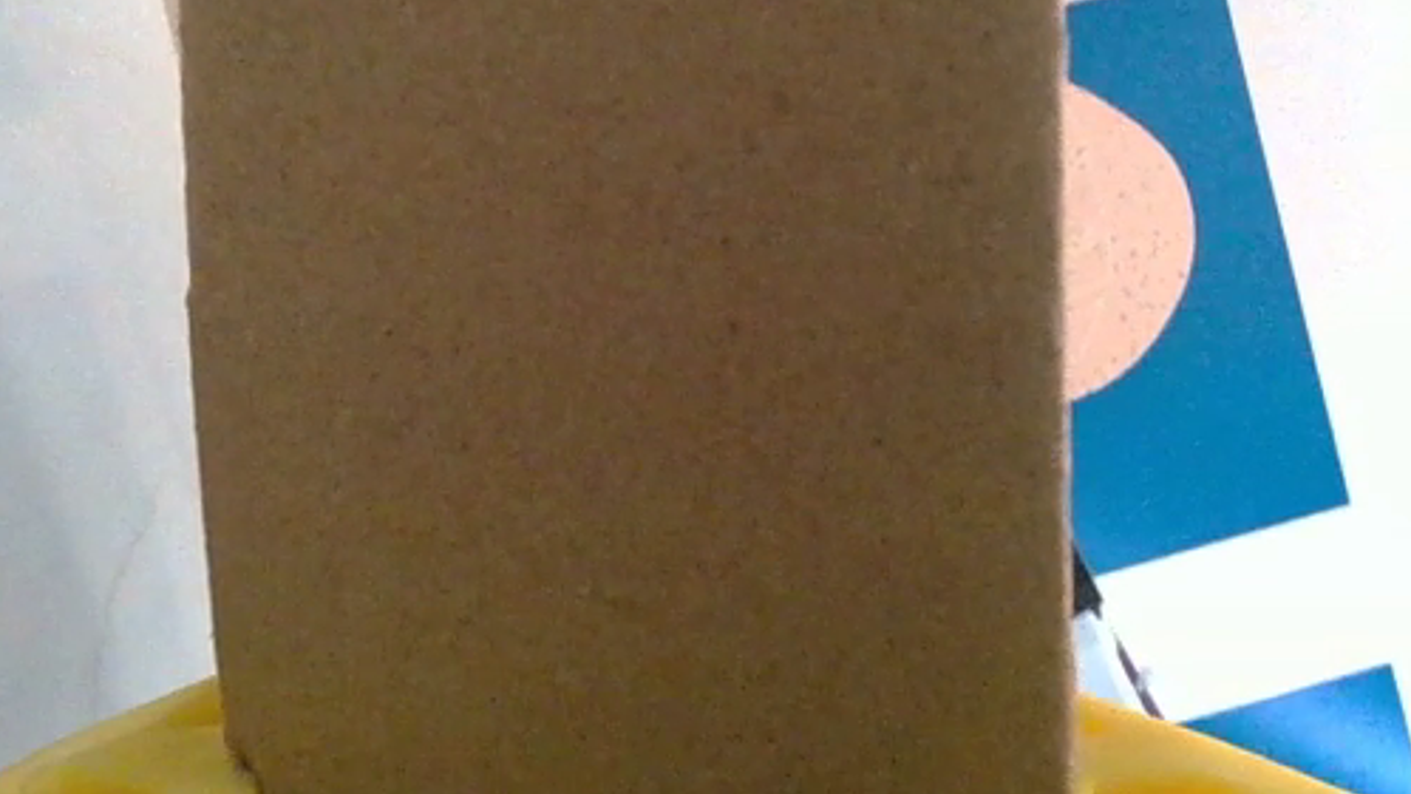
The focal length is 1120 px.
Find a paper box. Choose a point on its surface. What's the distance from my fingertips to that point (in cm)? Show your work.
Where the fingertips would meet: pixel (663, 725), depth ~ 9.4 cm
Paper box: pixel (630, 284), depth ~ 6.4 cm
Forward = object depth - fingertip depth = 6.4 - 9.4 = -3.0 cm
Right of the fingertips ~ -0.2 cm
Down from the fingertips ~ -3.6 cm
Distance = sqrt(forward**2 + right**2 + down**2) = sqrt((-3.0)**2 + (-0.2)**2 + (-3.6)**2) = 4.7 cm
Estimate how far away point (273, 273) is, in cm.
6.6
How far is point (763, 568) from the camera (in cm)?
6.4
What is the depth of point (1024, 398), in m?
0.063
